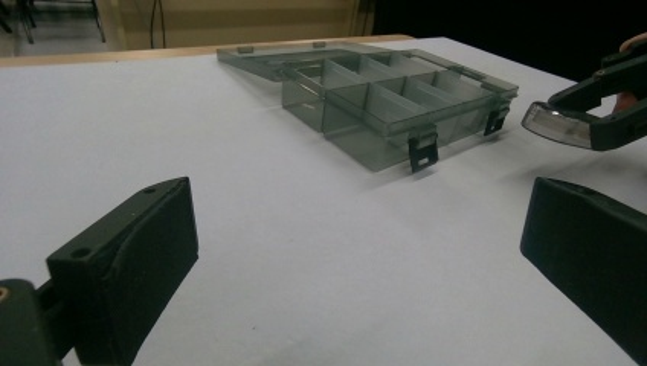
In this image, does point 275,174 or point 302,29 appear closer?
point 275,174

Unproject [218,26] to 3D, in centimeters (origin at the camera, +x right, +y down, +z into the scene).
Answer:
(-47.6, -71.5, 150.3)

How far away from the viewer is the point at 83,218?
6.83 inches

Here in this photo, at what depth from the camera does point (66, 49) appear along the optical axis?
7.344 feet

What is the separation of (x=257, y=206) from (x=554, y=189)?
0.507 ft

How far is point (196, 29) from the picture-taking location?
1.457m

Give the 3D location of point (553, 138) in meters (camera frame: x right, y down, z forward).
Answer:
(0.160, -0.032, 0.229)

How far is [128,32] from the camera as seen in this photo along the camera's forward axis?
133.9 cm

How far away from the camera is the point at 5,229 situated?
0.528 feet

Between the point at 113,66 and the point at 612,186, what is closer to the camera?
the point at 612,186

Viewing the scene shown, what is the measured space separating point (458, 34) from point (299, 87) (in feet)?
3.803

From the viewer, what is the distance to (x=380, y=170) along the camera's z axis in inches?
9.65

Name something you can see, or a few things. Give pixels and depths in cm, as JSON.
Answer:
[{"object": "case", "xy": [559, 124], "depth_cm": 22.6}, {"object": "box", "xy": [386, 95], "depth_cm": 26.9}]

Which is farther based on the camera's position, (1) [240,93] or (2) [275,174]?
(1) [240,93]

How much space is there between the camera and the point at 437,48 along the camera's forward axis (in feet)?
1.944

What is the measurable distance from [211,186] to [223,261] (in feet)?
0.201

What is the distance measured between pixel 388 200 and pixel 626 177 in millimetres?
234

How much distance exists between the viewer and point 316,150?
260 millimetres
